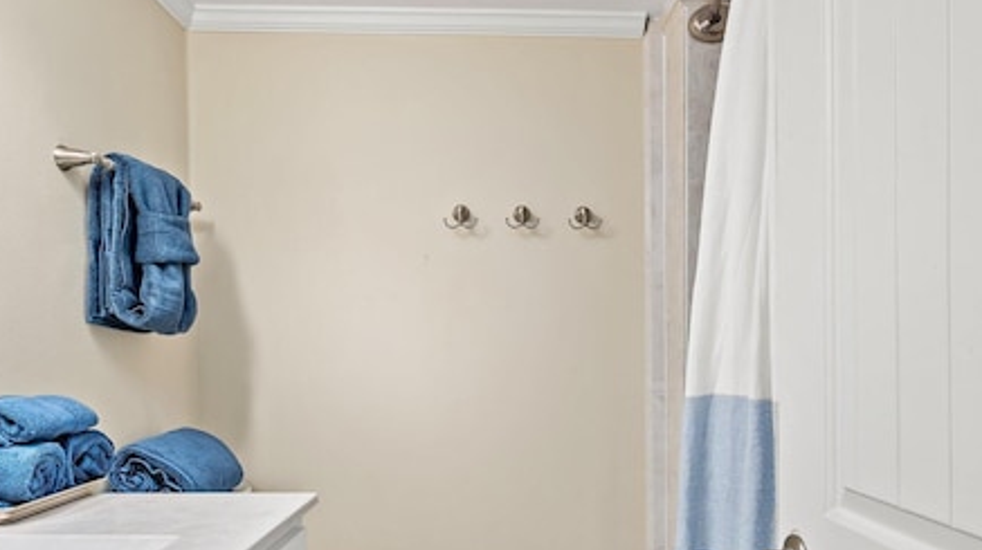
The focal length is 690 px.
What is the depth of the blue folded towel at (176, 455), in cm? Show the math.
Opposite edges: (108, 473), (244, 473)
Actual size ≈ 28.5 cm
Apparent size = 244 − 108 = 136 px
Depth = focal length × actual size / apparent size = 690 × 28.5 / 136 = 144.6 cm
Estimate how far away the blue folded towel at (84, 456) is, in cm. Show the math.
Opposite edges: (82, 431), (99, 479)
Actual size ≈ 9.3 cm
Apparent size = √((99 − 82)² + (479 − 431)²) = 51 px
Depth = focal length × actual size / apparent size = 690 × 9.3 / 51 = 125.8 cm
